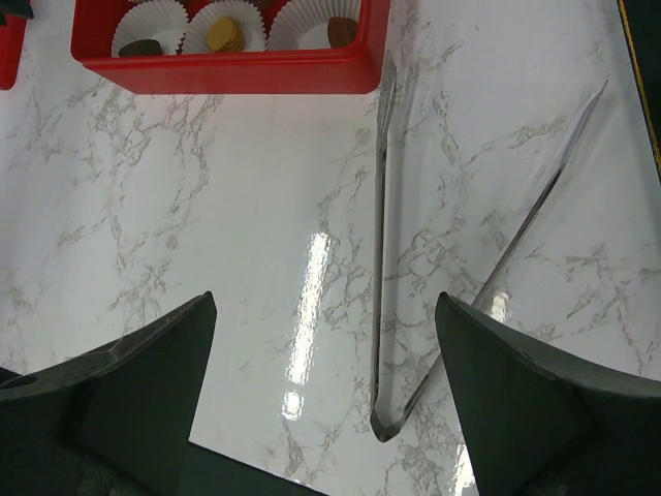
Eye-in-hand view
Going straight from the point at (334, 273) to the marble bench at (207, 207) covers 130 millimetres.
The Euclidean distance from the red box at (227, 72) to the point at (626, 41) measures 277 millimetres.
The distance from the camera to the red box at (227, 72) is 307 millimetres.
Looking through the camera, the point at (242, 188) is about 345 millimetres away.
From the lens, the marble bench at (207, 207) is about 355 millimetres away.
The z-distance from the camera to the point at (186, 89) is 355 millimetres.
